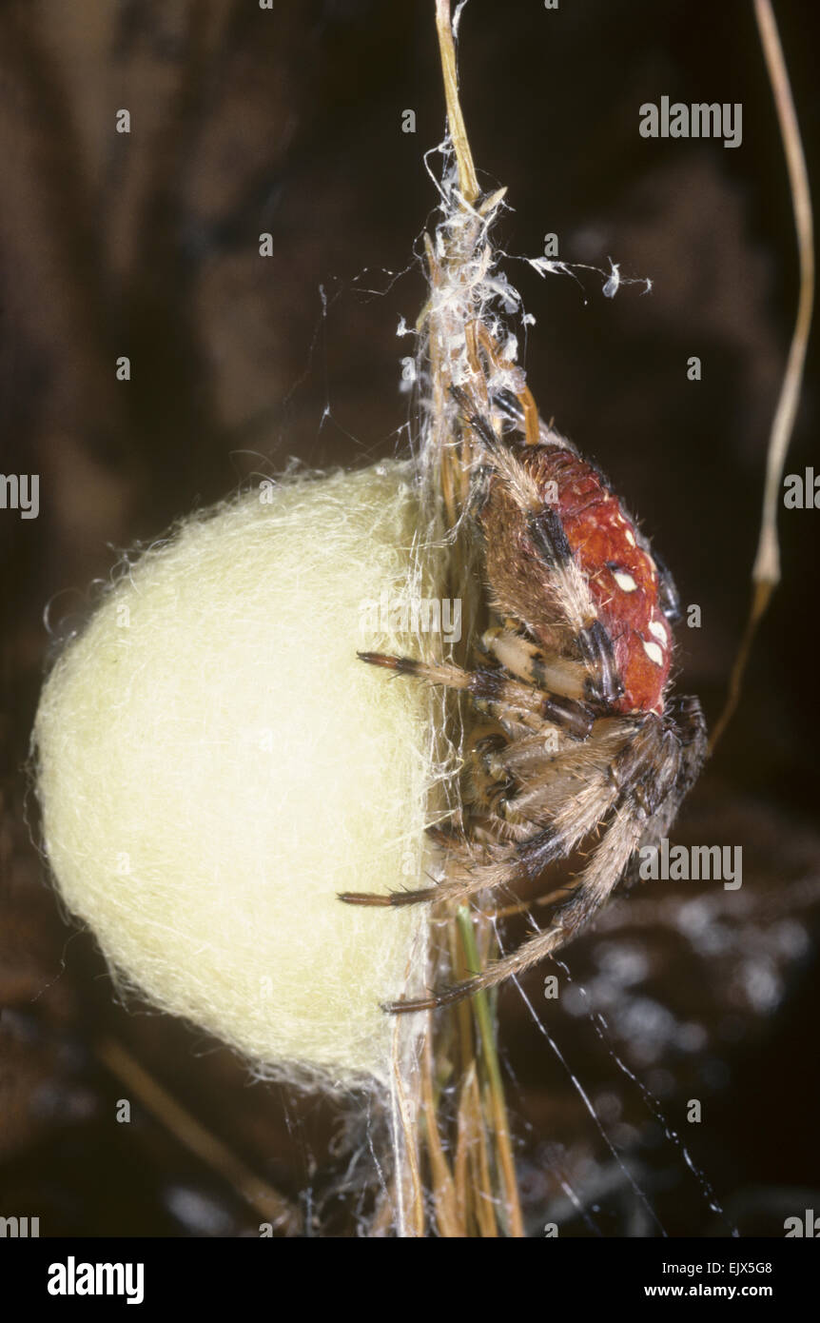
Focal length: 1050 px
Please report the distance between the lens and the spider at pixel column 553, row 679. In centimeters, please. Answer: Approximately 4 cm.
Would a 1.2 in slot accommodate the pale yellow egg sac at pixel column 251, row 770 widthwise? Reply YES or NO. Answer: YES.
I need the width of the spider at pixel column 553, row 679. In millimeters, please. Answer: Approximately 13 mm.
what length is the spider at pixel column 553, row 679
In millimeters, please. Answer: Approximately 24 mm.
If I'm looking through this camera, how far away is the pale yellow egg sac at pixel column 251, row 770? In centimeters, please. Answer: Approximately 4 cm.
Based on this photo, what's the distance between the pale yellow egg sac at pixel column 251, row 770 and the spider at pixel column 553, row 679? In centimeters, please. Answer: Approximately 1 cm.
